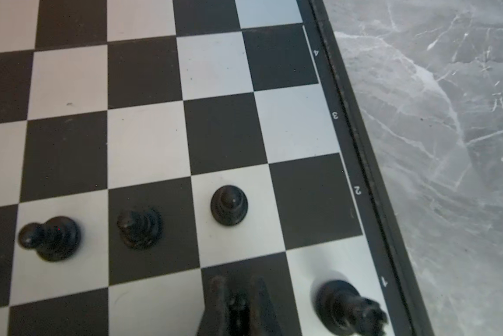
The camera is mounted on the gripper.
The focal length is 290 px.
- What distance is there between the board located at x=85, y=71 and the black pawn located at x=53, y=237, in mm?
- Straight line: 76 mm.
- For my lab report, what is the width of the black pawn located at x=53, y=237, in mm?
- It's about 21 mm across.
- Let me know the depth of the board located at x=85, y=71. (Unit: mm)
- It's 148 mm away.
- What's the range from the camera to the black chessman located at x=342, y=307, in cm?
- Looks like 10.6 cm.
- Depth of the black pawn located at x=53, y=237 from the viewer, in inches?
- Somewhere near 4.2 in.
